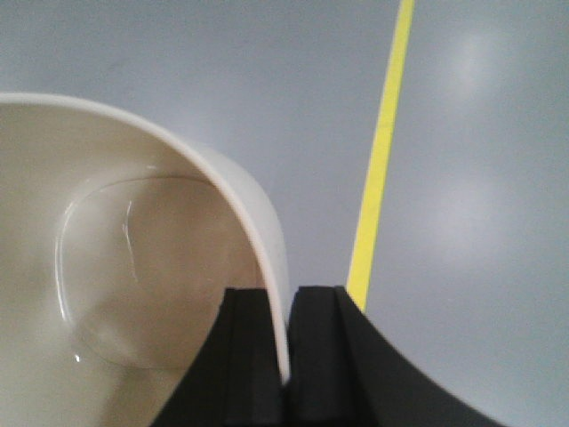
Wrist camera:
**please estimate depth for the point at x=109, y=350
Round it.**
About 21 cm.

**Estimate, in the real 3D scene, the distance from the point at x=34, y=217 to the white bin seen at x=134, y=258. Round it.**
That's roughly 5 cm.

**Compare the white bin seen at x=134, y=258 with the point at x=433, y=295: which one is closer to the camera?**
The white bin seen at x=134, y=258 sits closer.

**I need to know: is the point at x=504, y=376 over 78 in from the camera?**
no

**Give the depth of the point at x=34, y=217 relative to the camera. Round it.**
It's about 18 cm away.

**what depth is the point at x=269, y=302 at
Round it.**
Close to 10 cm.

